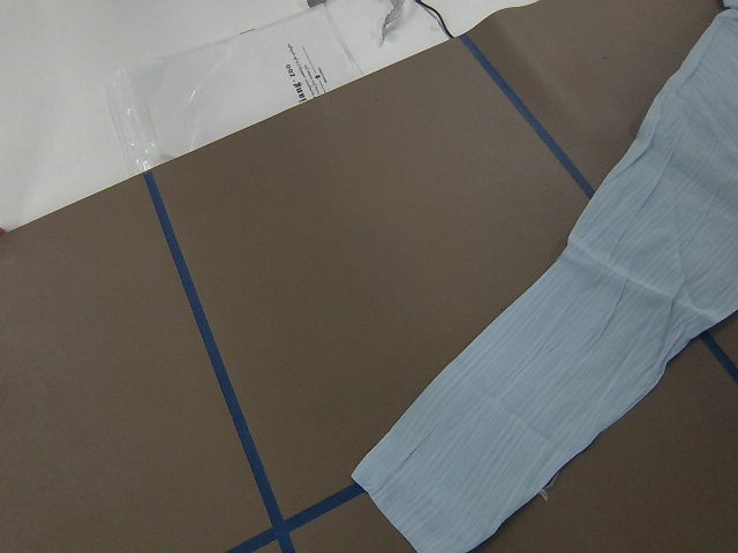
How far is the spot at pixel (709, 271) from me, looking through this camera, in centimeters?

It's about 49.6 centimeters away.

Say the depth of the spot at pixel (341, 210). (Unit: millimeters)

It's about 555 millimeters away.

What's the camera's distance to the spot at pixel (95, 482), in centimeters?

Somewhere near 46.3 centimeters.

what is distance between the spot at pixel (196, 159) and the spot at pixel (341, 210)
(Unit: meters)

Roughly 0.179 meters.

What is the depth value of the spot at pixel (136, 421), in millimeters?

Around 481 millimeters.

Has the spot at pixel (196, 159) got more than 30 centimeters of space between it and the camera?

yes

